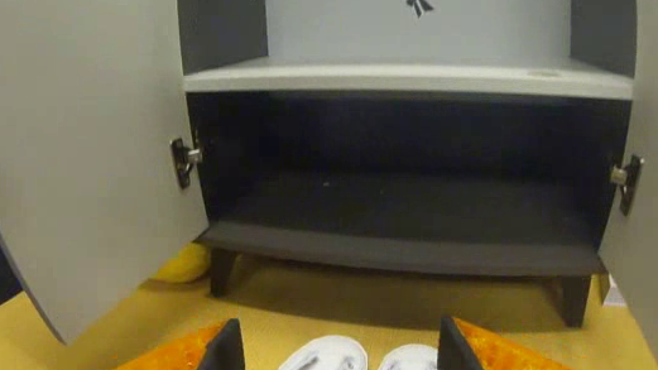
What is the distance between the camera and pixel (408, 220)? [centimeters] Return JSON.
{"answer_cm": 49.0}
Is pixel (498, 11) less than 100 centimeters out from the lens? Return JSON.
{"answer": true}
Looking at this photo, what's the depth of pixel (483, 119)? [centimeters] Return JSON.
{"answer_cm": 55.7}
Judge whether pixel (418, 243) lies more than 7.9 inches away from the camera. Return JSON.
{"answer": true}
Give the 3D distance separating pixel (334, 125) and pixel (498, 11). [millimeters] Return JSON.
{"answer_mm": 319}
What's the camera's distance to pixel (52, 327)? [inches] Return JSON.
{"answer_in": 10.9}
